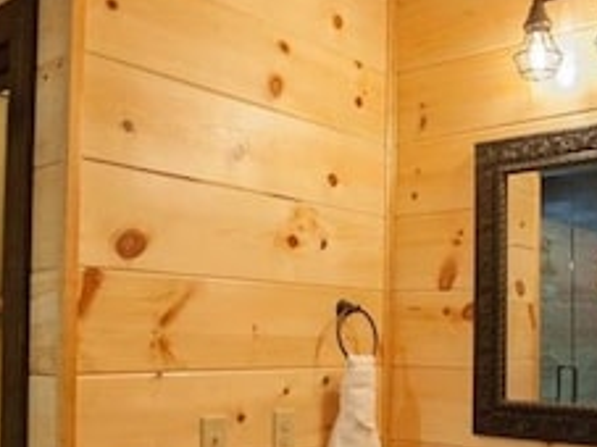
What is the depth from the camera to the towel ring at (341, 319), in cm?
209.8
